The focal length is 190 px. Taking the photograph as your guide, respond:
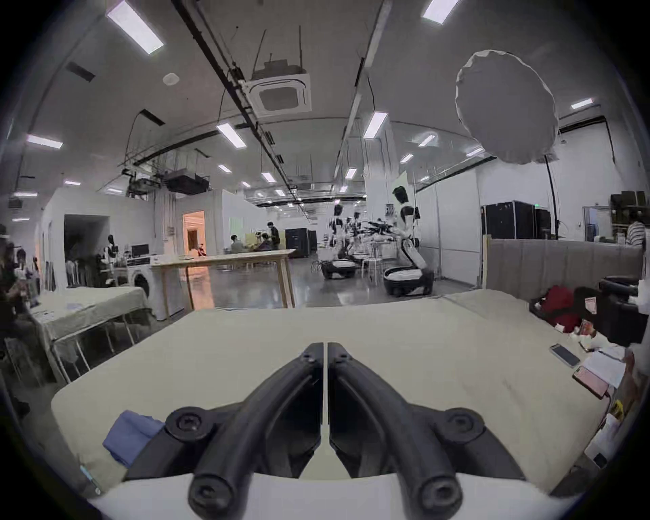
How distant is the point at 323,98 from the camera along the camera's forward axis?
3941mm

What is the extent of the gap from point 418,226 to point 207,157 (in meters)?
7.798

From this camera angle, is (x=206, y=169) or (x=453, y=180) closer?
(x=453, y=180)

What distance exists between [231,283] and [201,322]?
12.164ft

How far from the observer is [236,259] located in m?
1.788

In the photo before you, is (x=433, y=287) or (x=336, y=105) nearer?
(x=433, y=287)

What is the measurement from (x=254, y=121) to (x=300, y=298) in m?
4.182

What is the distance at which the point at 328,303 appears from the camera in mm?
2535

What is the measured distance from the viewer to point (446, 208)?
110.55 inches

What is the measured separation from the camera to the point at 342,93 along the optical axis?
12.268ft

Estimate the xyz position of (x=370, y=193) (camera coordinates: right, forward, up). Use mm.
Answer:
(1404, 5724, 2130)

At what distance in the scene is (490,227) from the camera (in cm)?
323.3

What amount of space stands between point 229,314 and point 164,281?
167.7 centimetres

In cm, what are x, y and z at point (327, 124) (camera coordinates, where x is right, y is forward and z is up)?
(6.6, 527.0, 444.3)

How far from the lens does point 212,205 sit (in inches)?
239.40

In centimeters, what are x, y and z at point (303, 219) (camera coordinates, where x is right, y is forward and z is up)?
(-87.4, 739.6, 161.6)

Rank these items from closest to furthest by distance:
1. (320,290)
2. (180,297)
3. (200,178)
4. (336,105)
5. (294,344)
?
(294,344) < (180,297) < (320,290) < (336,105) < (200,178)

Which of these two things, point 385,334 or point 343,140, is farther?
point 343,140

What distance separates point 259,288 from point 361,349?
340.0 centimetres

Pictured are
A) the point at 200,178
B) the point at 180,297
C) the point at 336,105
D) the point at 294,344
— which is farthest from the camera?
the point at 200,178

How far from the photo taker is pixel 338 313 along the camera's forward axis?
3.205 feet

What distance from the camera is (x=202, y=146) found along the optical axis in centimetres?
514.4

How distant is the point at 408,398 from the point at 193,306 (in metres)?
2.992
